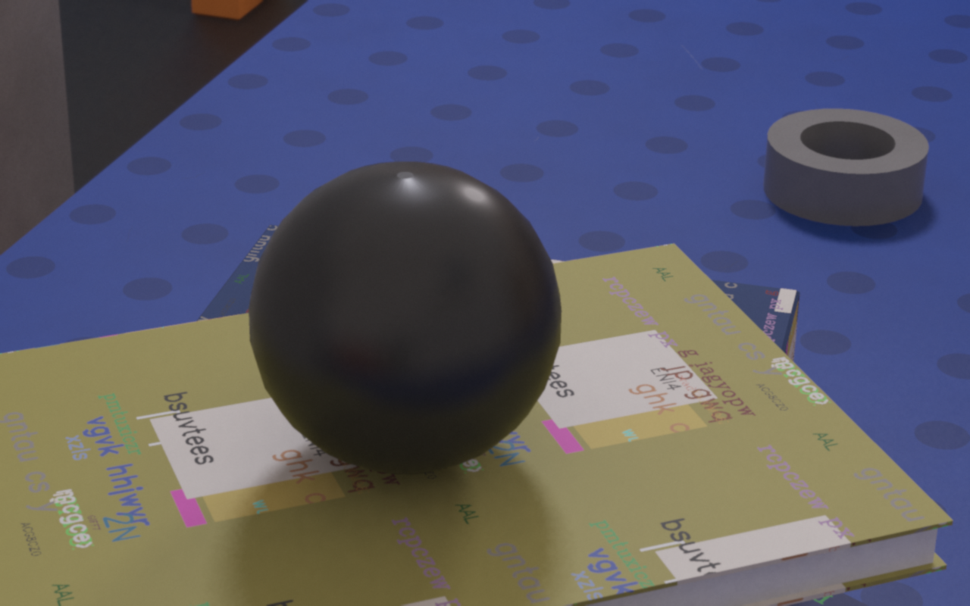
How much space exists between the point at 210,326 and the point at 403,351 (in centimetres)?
9.3

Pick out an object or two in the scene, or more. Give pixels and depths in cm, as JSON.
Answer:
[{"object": "ball", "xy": [405, 317], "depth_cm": 36.6}]

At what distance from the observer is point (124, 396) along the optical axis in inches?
16.67

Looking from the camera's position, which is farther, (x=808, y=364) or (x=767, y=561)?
(x=808, y=364)

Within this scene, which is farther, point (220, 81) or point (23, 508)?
point (220, 81)

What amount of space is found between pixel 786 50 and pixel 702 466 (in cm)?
47.7

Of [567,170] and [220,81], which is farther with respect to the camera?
[220,81]

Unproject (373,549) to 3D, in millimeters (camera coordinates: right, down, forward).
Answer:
(-19, 43, 379)

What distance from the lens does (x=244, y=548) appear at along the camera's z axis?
37.9 centimetres

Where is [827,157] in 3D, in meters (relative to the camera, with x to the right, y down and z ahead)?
(0.114, -0.048, 0.720)

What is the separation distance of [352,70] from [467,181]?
0.45m

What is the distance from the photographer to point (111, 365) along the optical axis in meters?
0.43

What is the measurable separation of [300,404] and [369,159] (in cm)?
38.7

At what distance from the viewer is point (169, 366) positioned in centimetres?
43.4

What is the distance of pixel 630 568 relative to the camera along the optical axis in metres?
0.38

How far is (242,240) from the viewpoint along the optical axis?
27.64 inches

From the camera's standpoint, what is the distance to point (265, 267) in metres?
0.38

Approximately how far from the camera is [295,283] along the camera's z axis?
37.3cm
